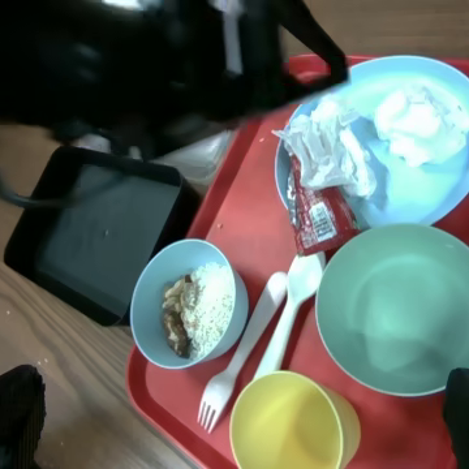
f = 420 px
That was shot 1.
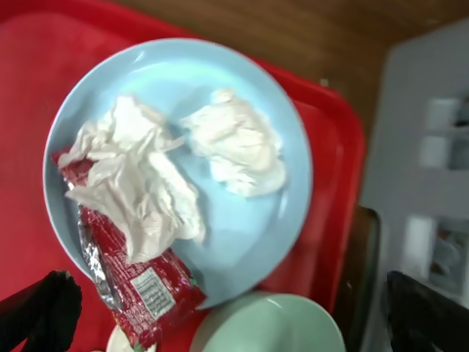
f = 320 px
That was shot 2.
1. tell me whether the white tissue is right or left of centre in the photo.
left
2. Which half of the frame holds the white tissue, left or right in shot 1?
right
